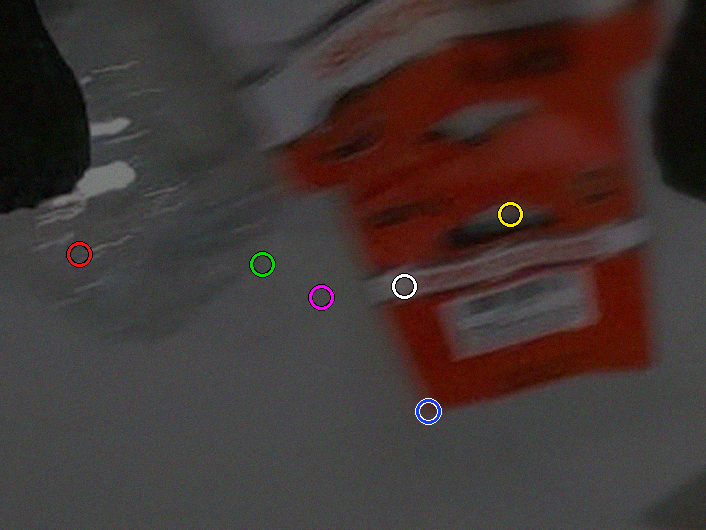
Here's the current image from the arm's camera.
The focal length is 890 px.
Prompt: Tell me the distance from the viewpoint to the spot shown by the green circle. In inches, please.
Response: 7.3 inches

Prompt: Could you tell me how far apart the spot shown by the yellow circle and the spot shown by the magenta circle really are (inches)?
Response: 1.9 inches

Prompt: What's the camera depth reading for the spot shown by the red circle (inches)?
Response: 7.6 inches

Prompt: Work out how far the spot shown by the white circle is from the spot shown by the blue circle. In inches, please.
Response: 1.8 inches

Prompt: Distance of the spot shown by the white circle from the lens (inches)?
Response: 7.1 inches

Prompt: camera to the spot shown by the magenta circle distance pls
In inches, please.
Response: 7.5 inches

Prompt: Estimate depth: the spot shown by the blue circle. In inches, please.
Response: 8.4 inches

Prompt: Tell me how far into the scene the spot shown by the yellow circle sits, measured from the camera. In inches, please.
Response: 6.4 inches

